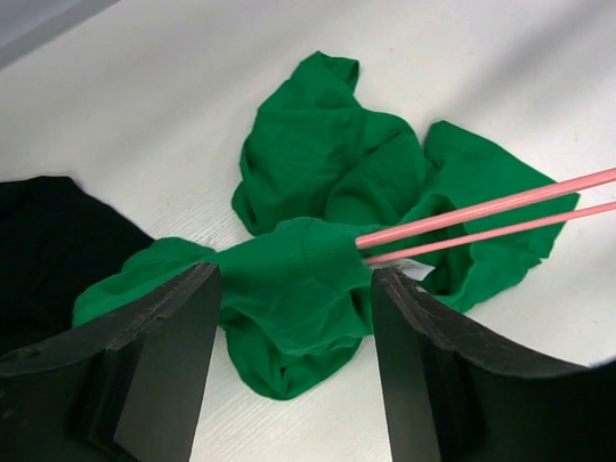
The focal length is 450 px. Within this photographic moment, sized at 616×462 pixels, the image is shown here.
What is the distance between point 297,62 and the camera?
45.5 centimetres

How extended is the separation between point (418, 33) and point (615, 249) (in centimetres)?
29.5

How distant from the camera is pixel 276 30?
461 millimetres

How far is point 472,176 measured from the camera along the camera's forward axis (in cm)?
42.0

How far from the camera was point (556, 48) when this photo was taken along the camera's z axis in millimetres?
469

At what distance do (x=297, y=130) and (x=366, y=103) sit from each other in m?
0.09

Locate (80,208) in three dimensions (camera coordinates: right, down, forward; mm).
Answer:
(-210, -21, 409)

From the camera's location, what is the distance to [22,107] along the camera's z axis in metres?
0.44

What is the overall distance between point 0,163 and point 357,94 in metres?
0.36

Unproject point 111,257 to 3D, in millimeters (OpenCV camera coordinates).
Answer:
(-177, 23, 401)

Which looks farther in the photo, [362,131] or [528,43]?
[528,43]

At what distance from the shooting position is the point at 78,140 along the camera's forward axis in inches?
17.05

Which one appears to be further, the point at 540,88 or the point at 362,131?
the point at 540,88

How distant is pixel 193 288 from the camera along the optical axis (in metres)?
0.12

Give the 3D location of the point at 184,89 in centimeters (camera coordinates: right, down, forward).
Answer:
(-12.5, -14.3, 44.6)

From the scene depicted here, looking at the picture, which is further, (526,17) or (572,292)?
(526,17)

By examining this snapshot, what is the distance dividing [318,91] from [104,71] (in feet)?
0.72

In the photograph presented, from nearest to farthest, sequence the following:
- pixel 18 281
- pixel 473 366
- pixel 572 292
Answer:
pixel 473 366
pixel 18 281
pixel 572 292

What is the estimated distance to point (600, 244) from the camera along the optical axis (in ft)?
1.42

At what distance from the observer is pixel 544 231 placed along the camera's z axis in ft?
1.39

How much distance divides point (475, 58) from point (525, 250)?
210mm

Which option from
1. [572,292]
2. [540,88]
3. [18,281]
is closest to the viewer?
[18,281]
